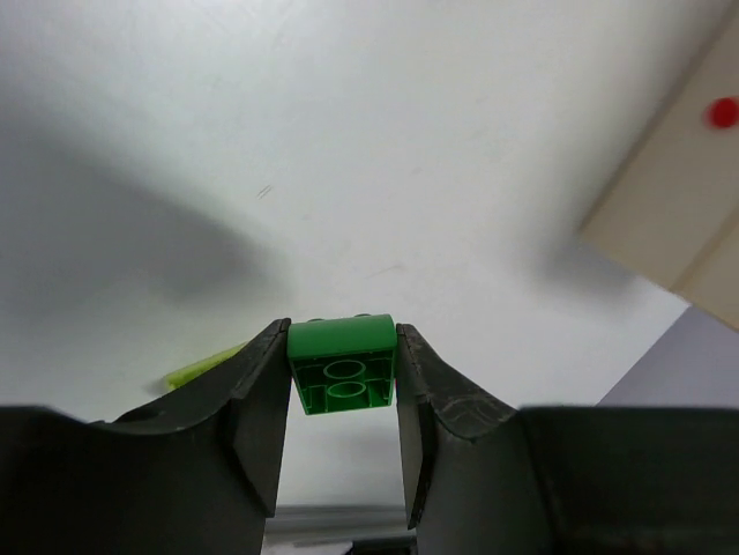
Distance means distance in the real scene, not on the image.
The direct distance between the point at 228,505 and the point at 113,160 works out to 13.0 centimeters.
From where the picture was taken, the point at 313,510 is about 39.2 centimeters away.
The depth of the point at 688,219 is 29.6 centimeters.
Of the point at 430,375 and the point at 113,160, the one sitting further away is the point at 113,160.
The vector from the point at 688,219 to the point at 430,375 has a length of 29.0 centimeters.
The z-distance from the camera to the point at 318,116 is 18.5 centimeters.
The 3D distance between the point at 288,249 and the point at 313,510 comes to 27.7 centimeters.
